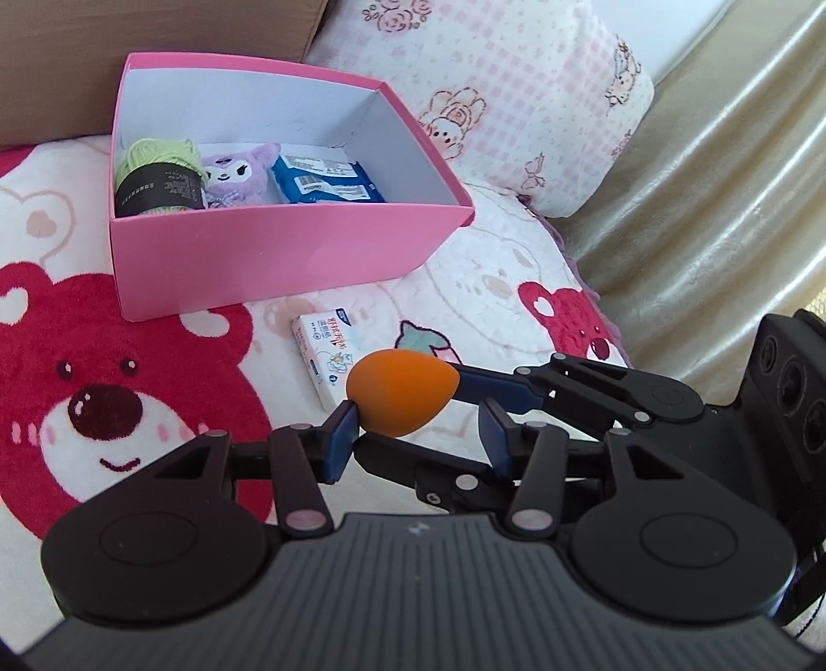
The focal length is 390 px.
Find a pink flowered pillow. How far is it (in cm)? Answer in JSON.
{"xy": [529, 96], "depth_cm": 49.3}
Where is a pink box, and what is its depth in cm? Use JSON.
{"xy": [196, 259], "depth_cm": 20.8}
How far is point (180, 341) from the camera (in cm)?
24.0
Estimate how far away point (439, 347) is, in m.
0.371
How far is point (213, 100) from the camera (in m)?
0.295
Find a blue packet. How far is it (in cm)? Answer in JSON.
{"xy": [305, 180], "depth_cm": 34.7}
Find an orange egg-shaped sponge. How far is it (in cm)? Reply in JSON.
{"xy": [400, 390], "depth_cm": 14.6}
